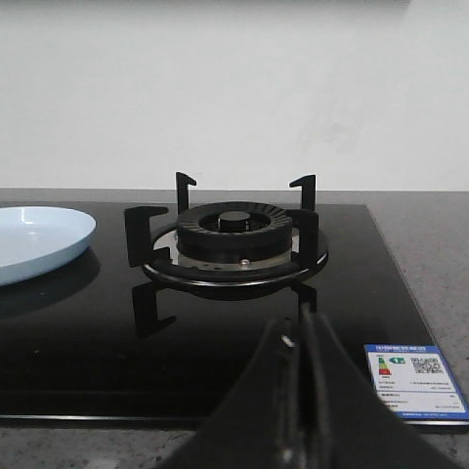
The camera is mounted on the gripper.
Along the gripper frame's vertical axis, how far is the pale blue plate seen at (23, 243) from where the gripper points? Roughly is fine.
down by 11 cm

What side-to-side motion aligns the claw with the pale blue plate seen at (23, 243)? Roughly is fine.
left by 26 cm

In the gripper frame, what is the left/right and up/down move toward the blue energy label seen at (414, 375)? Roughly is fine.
right by 7 cm; down by 10 cm

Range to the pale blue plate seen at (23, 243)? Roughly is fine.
approximately 47 cm

